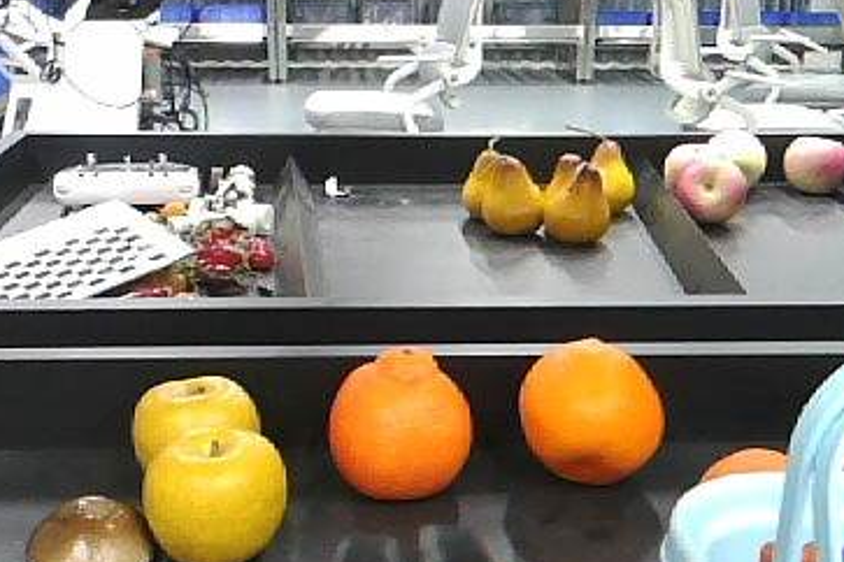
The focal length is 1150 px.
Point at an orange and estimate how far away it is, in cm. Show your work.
Location: (589, 405)
Opposite edges: (558, 349), (622, 476)
Size in pixels = √((622 - 558)² + (476 - 349)²) = 142 px
Real size ≈ 9.1 cm
Depth = focal length · real size / size in pixels = 1150 · 9.1 / 142 = 73.7 cm
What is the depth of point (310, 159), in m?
1.53
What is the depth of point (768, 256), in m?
1.27
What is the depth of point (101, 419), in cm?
79.6
